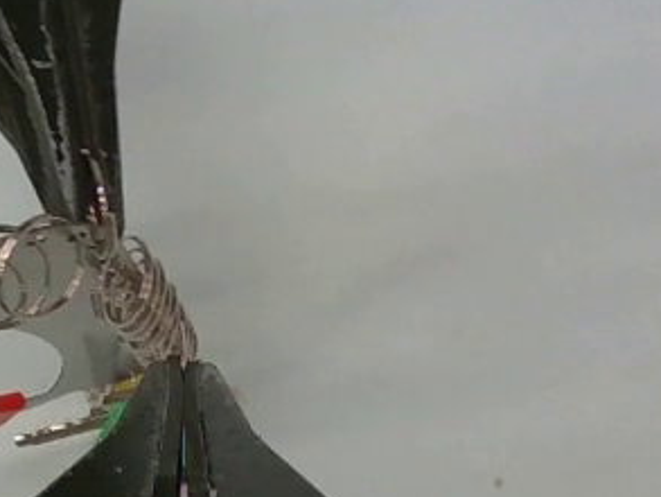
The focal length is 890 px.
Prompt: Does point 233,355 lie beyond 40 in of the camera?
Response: no

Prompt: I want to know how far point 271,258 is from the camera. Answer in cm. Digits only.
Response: 41.1

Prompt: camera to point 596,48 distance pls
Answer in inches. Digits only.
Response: 20.5

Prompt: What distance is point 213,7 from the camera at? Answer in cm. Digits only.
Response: 47.1

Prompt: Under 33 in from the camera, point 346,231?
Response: yes

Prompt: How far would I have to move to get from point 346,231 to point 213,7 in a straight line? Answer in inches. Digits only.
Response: 5.7

